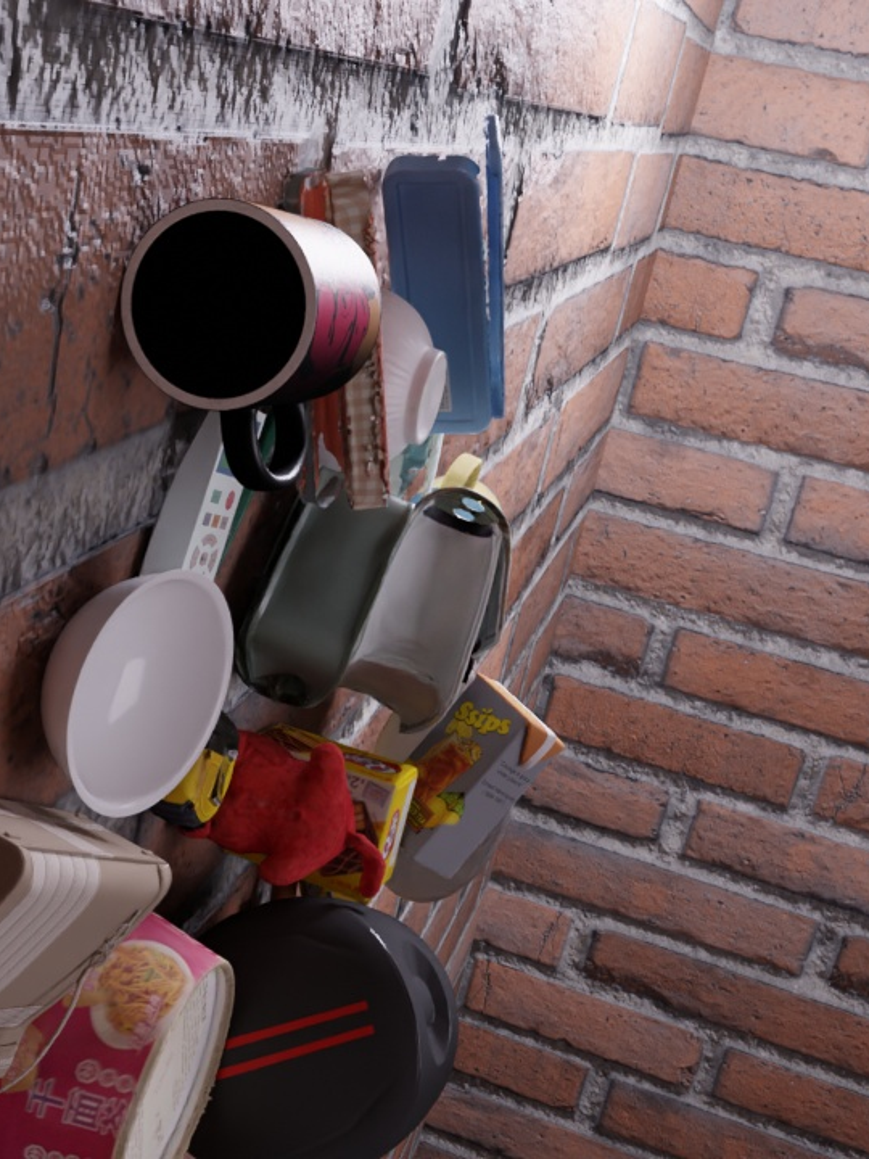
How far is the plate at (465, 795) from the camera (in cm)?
110.2
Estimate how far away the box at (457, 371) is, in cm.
107.1
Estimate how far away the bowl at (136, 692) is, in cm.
63.8
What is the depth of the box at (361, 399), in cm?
77.9
